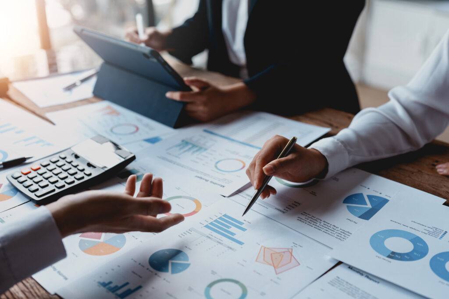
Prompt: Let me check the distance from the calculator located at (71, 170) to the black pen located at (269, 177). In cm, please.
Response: approx 27.7 cm

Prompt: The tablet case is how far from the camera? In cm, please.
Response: Approximately 109.6 cm.

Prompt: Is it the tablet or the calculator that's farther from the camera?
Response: The farther one is the tablet.

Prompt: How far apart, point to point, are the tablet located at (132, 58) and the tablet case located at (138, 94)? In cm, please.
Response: I get 8.0 cm.

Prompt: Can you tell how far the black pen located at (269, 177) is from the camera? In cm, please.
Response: Looks like 80.1 cm.

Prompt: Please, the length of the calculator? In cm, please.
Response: 16.5 cm end to end.

